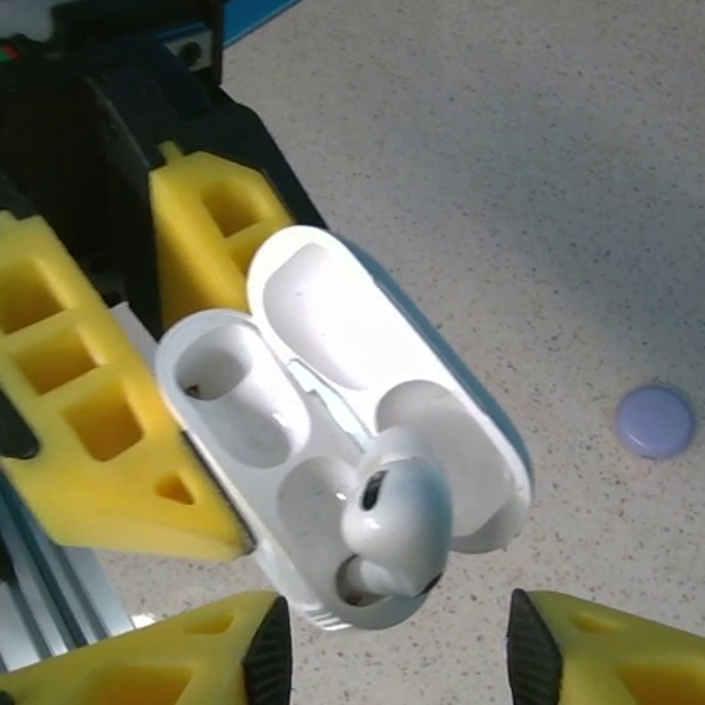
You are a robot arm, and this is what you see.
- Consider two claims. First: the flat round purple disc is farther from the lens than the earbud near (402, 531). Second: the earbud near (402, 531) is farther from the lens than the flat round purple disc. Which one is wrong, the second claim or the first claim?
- The second claim.
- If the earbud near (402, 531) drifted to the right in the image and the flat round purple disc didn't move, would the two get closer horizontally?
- Yes.
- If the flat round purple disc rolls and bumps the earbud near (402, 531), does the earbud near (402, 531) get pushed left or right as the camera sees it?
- Left.
